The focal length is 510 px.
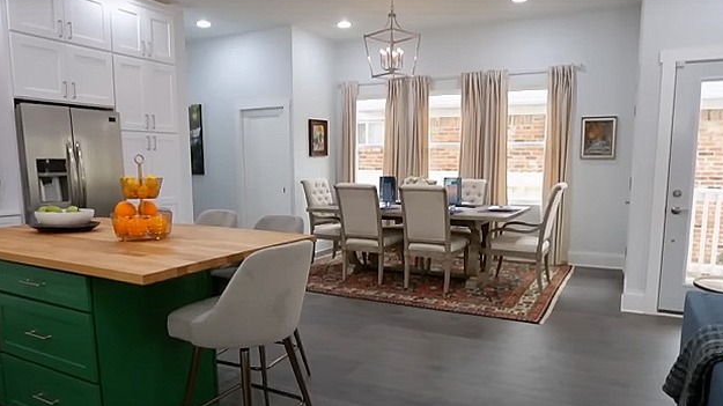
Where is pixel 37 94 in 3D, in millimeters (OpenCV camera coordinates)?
(-2582, -866, 3975)

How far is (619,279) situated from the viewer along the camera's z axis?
539 centimetres

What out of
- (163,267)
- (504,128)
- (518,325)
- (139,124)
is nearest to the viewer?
(163,267)

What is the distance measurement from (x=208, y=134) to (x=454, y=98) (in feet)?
11.0

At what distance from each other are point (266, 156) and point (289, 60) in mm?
1269

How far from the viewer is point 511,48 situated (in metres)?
6.24

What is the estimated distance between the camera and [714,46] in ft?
12.8

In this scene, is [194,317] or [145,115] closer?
[194,317]

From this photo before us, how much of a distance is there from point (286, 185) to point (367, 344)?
3.52 m

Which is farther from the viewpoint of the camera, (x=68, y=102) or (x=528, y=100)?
(x=528, y=100)

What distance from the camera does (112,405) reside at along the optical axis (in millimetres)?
1991

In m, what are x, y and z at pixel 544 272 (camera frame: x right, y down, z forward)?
(1.99, 0.76, 5.66)

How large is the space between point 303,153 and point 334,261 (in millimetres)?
1515

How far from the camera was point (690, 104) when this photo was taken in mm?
4010

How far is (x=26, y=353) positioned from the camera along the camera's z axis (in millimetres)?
2174

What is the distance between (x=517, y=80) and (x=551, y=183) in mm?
1290

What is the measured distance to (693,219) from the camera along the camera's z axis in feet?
13.5

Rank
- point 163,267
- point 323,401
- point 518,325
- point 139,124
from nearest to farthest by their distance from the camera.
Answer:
point 163,267 < point 323,401 < point 518,325 < point 139,124

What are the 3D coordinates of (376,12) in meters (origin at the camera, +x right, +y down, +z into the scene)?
(0.16, -2.11, 5.71)

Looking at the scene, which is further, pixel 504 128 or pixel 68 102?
pixel 504 128

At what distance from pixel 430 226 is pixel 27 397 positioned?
333 centimetres

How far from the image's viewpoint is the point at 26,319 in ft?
7.03

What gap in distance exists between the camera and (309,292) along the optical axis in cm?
483
